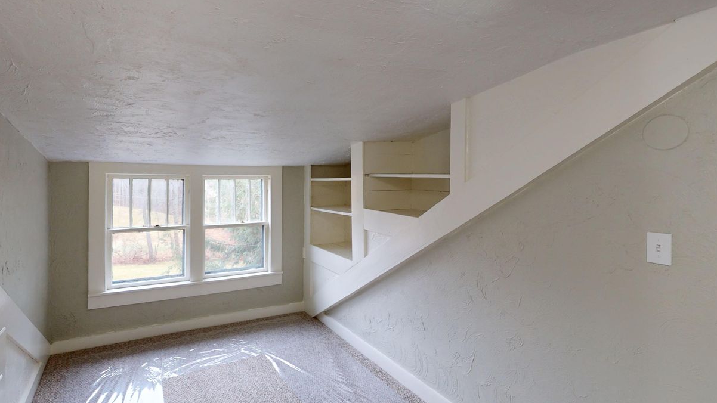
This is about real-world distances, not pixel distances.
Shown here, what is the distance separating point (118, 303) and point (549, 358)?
3.07 m

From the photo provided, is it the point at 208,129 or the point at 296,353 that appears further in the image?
the point at 296,353

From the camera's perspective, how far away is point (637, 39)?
1.38 meters

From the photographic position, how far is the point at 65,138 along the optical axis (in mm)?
1992

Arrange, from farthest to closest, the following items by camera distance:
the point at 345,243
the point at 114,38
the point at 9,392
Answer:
the point at 345,243 > the point at 9,392 > the point at 114,38

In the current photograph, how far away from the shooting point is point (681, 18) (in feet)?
4.19

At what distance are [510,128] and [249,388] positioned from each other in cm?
222

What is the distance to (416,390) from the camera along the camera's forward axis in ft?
8.19

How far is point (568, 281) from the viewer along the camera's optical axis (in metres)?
1.69

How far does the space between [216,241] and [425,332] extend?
2089 mm

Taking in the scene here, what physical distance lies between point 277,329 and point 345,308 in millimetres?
675

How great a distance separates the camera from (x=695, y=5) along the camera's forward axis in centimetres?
120

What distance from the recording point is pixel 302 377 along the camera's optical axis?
261cm

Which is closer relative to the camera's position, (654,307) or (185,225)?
(654,307)

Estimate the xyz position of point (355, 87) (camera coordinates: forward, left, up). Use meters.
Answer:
(1.70, 0.03, 0.54)

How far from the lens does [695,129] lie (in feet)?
4.36

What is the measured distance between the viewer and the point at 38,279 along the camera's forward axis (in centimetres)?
230

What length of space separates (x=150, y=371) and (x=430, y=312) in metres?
1.99

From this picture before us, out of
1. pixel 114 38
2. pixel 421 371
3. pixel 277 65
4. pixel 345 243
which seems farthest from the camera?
pixel 345 243

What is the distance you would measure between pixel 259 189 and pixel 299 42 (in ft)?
8.53

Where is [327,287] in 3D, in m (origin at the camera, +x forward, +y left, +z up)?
(3.36, 0.33, -0.75)

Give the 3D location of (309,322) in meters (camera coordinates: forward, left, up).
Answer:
(3.55, 0.51, -1.14)

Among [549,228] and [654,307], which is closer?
[654,307]
